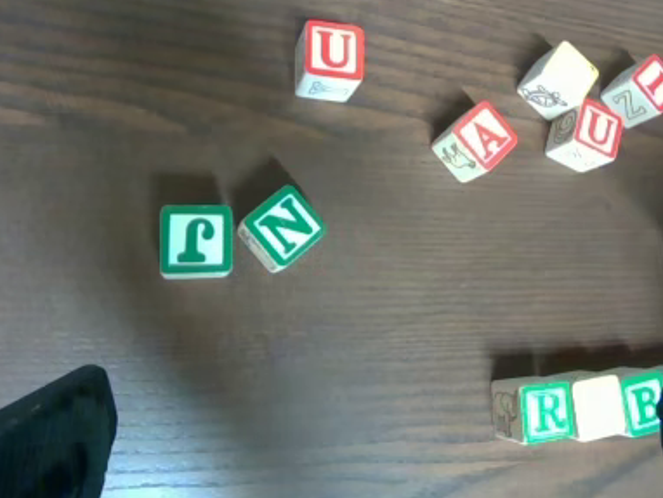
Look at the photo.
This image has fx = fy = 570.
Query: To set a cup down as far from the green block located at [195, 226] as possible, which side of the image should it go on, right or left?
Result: right
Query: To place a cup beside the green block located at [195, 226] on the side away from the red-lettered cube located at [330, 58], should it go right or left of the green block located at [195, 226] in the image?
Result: left
